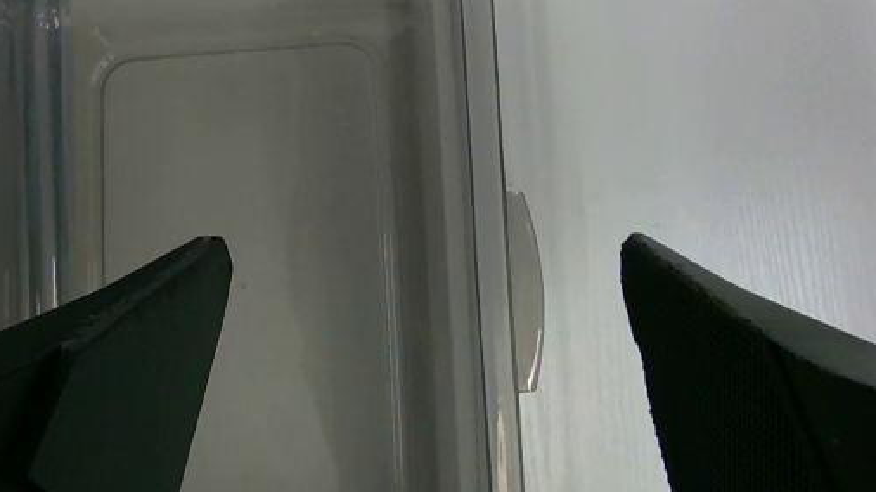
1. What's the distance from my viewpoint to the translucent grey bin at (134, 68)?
422 mm
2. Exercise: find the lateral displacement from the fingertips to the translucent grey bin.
179 mm to the left
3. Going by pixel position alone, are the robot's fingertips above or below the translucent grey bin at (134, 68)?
below
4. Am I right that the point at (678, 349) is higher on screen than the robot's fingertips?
no
